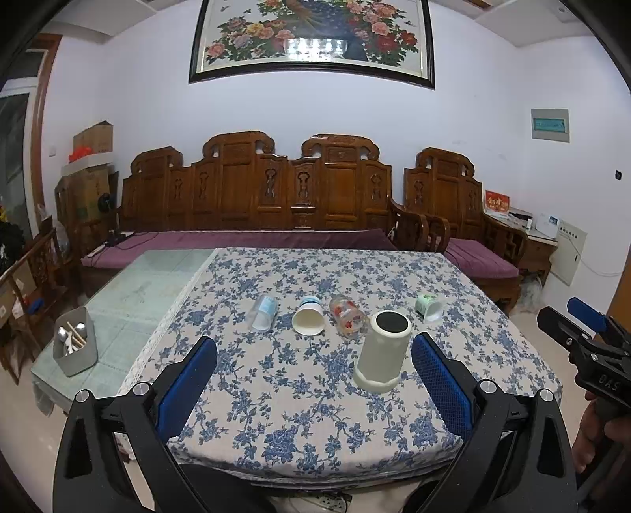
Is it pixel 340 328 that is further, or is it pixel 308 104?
pixel 308 104

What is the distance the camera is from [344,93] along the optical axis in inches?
52.58

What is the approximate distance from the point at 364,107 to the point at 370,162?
15.94 inches

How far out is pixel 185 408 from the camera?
0.07 meters

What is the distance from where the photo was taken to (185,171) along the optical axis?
1.49 m

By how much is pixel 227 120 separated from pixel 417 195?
57.13 inches

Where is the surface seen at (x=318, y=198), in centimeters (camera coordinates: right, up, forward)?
(2.1, 46.3, 156.1)

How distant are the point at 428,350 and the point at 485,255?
1.55 meters

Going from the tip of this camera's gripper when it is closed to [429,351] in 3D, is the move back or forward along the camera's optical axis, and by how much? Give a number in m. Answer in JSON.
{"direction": "back", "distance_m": 0.036}

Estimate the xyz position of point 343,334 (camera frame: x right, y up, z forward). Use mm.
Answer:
(64, -149, 529)

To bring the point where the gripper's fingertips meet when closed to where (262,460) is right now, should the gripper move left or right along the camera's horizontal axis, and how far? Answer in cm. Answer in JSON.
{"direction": "left", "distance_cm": 7.6}

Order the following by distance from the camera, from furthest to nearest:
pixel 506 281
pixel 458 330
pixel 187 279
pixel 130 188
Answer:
1. pixel 130 188
2. pixel 506 281
3. pixel 187 279
4. pixel 458 330

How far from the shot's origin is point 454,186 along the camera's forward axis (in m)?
1.53

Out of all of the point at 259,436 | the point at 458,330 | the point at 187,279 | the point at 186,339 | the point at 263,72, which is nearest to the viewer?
the point at 259,436

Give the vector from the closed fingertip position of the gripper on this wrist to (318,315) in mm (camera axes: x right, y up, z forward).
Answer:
(8, -65, 379)

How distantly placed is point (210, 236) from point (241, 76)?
1.18m

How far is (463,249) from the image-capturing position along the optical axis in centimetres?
132.7

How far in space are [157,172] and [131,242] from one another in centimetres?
57.4

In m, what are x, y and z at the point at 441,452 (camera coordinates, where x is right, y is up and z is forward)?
(0.209, -0.303, 0.272)

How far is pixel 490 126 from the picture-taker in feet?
4.44

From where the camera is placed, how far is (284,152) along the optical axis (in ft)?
4.94

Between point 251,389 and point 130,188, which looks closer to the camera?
point 251,389

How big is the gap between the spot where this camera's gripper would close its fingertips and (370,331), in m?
0.25

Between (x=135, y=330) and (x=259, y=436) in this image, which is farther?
(x=135, y=330)

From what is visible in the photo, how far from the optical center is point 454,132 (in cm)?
141.3

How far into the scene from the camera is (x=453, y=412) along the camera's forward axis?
6.7 centimetres

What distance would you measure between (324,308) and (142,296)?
1.868 ft
